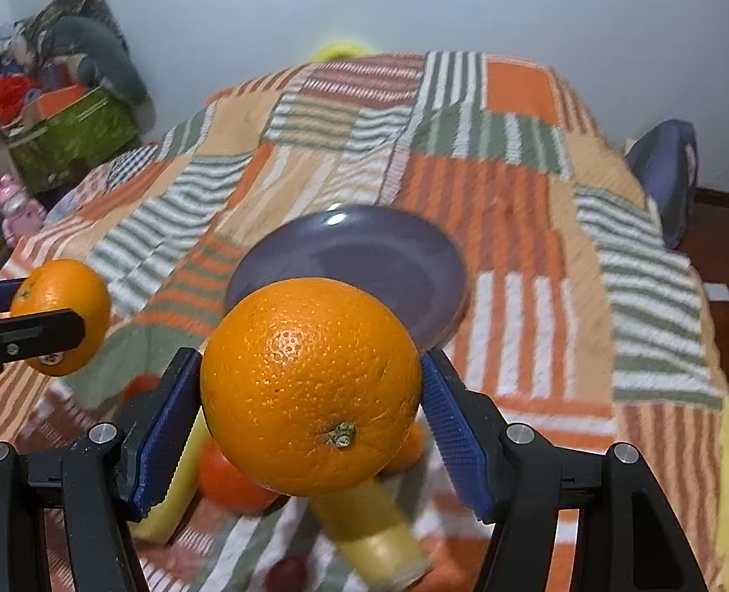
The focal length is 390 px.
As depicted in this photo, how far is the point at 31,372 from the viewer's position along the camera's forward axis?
26.3cm

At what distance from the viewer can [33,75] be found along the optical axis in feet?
3.175

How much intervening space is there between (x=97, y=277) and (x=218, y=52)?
4.613ft

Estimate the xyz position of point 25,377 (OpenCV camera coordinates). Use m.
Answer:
(-0.313, 0.088, 0.259)

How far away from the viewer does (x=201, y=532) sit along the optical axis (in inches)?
7.06

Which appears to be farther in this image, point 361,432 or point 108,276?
point 108,276

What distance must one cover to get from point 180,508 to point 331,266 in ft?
0.735

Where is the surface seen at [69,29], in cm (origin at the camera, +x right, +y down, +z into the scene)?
(-112.4, -103.7, 92.0)

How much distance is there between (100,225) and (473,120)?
1.605 ft

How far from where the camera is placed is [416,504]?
0.620 ft

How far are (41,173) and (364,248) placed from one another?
1.569 m

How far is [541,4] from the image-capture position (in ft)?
2.929

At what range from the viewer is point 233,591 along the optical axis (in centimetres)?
15.3

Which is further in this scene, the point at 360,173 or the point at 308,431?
the point at 360,173

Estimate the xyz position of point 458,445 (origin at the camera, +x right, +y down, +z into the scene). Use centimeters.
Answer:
(2.3, 3.5, 8.6)

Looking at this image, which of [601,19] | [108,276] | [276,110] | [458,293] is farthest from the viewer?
[601,19]

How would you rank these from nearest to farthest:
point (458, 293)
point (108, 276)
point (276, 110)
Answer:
point (458, 293) < point (108, 276) < point (276, 110)

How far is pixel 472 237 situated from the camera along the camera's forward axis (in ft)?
1.098

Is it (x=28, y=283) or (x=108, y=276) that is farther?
(x=108, y=276)

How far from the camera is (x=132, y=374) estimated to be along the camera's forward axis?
26.7 centimetres

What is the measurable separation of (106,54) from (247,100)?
1160 mm

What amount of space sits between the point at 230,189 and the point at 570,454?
1.527 feet

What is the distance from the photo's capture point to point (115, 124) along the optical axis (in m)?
1.263
